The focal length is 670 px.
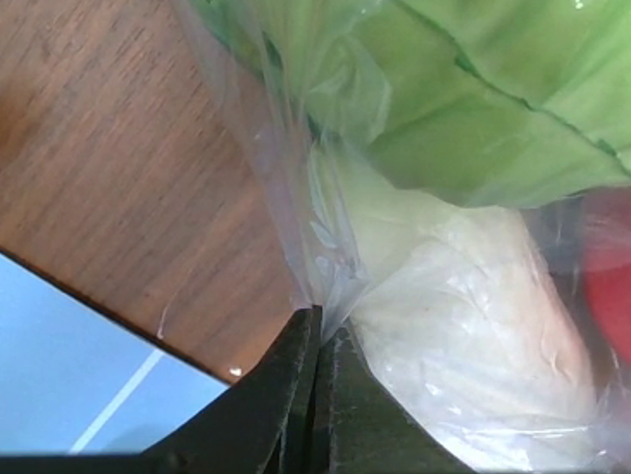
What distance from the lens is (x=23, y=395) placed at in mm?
212

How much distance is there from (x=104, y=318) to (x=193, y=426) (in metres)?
0.120

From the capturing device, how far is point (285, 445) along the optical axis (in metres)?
0.083

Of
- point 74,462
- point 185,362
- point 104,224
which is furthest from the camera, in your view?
point 185,362

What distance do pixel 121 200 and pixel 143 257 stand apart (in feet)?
0.059

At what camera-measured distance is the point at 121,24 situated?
16.4 centimetres

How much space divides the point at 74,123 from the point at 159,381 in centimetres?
8.2

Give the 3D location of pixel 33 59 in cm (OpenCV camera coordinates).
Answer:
(-6.9, -4.4, 16.8)

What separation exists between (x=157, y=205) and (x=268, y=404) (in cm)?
10.2

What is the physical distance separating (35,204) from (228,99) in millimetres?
61

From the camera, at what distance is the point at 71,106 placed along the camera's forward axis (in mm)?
174

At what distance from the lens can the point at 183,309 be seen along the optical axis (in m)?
0.202

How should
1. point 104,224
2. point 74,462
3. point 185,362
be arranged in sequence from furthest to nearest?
1. point 185,362
2. point 104,224
3. point 74,462

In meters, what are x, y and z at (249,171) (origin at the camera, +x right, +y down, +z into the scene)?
(-0.018, -0.018, 0.182)

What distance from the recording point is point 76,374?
0.686ft

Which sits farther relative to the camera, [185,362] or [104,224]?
[185,362]

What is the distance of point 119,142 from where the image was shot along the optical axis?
178mm

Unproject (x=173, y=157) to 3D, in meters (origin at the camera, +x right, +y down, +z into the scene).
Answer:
(-0.037, -0.021, 0.180)

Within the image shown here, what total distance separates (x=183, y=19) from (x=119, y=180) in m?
0.047

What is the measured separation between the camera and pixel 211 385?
21.2cm

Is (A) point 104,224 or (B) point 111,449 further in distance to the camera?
(B) point 111,449

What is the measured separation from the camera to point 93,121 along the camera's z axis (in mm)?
176
